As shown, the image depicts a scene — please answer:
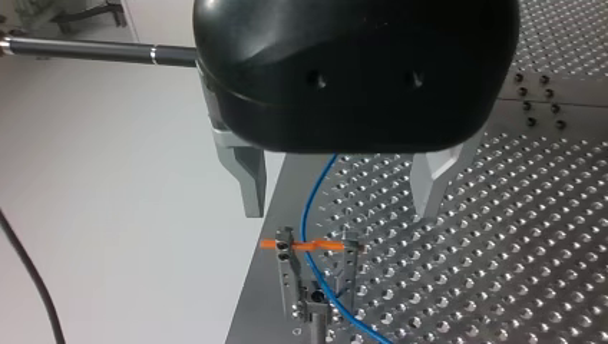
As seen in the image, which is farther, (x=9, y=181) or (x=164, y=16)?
(x=164, y=16)

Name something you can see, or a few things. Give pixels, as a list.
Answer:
- clip (313,248)

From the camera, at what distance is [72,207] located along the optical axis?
4.412 feet

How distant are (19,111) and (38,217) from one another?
2.038 feet

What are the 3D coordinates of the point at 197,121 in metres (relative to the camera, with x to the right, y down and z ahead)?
(-0.421, -0.244, 1.644)

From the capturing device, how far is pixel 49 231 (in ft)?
4.189

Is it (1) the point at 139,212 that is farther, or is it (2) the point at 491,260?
(1) the point at 139,212

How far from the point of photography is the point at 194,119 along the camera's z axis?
5.410 feet

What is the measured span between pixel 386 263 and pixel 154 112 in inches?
60.01

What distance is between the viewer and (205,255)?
4.006 feet

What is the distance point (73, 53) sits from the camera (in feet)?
2.255

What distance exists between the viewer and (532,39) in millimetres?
606

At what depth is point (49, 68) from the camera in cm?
192.1

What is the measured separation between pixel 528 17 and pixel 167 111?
135.7cm

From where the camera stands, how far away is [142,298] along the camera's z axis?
112.0cm

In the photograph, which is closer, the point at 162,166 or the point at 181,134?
the point at 162,166

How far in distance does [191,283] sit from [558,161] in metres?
0.955

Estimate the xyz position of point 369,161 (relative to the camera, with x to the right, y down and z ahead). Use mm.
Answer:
(61, -25, 441)
